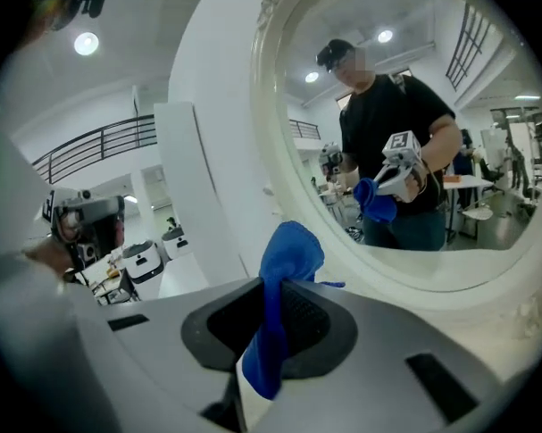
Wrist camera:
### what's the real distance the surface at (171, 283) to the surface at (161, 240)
160.2 centimeters

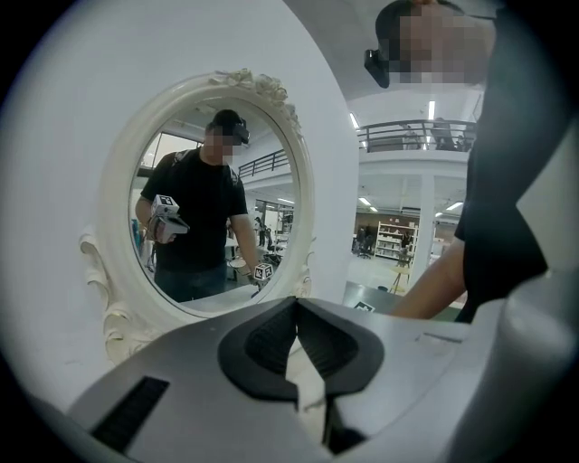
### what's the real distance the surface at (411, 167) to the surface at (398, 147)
61.8 centimeters

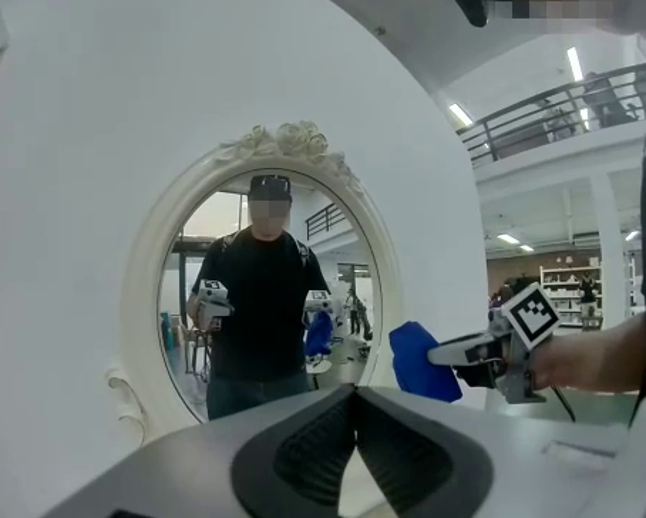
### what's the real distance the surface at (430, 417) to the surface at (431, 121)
109.8 centimeters

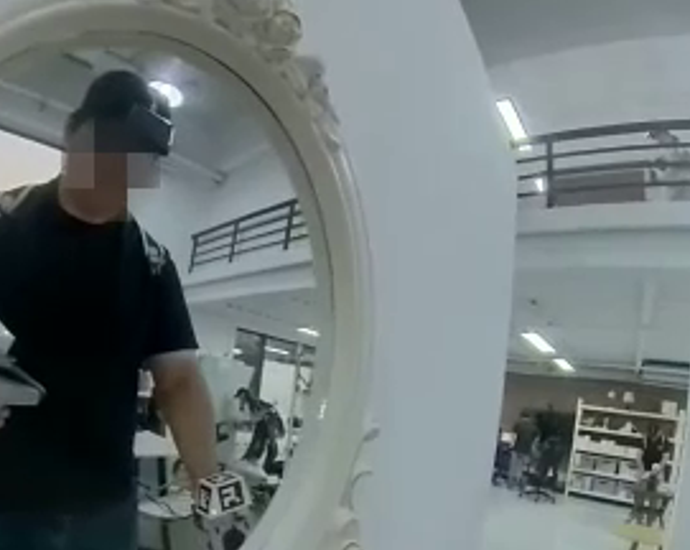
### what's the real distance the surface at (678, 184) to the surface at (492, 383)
294.1 centimeters

